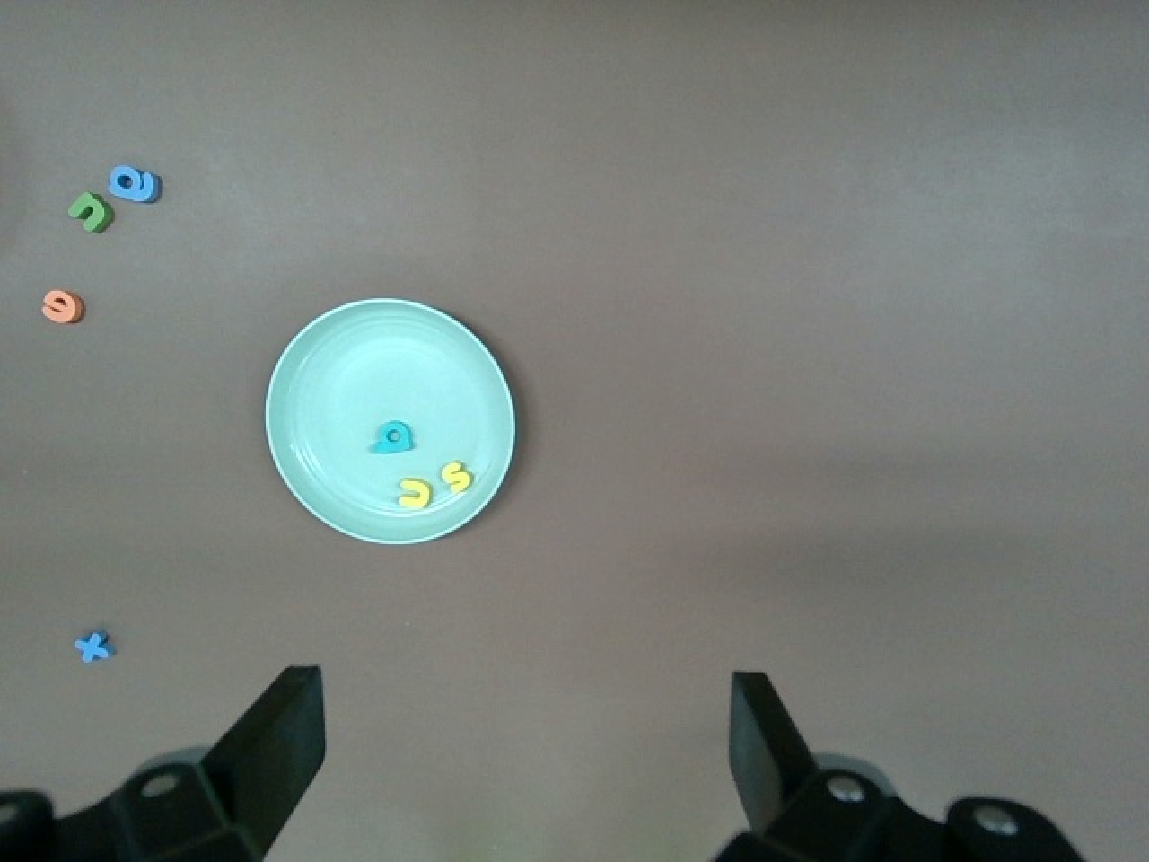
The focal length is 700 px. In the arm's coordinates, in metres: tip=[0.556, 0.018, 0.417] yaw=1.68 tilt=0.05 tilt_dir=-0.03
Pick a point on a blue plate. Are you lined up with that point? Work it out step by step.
Blue plate: pixel (372, 367)
Spot straight below the gripper: (564, 424)
Gap right in the image: about -0.154 m
Gap up in the image: about 0.050 m
Image right, in the arm's axes = (cos(yaw), sin(yaw)) = (cos(1.68), sin(1.68)) = (-0.109, 0.994)
Image up, in the arm's axes = (-sin(yaw), cos(yaw)) = (-0.994, -0.109)
Move = gap right * image right + gap up * image up = -0.154 * (-0.109, 0.994) + 0.050 * (-0.994, -0.109) = (-0.033, -0.159) m
Target = tip + move = (0.556, 0.018) + (-0.033, -0.159) = (0.523, -0.141) m
Length of the move = sqrt((-0.033)^2 + (-0.159)^2) = 0.162 m
Lined up (within 0.02 m)? 0.162 >= 0.02, so no
